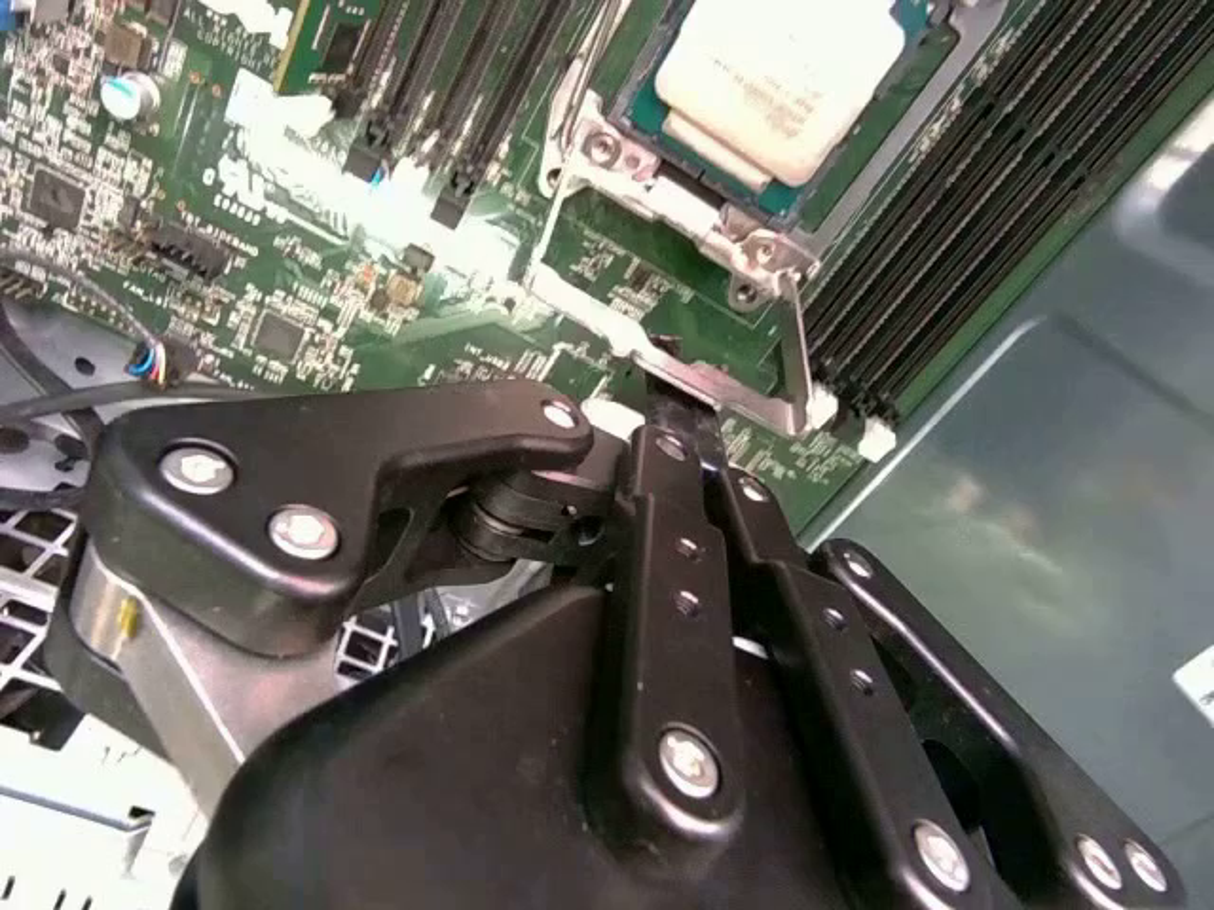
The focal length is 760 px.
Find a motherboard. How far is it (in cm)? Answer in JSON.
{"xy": [338, 194], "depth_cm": 18.1}
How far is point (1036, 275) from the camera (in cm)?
19.3
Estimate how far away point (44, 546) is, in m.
0.212
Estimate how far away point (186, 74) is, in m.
0.167
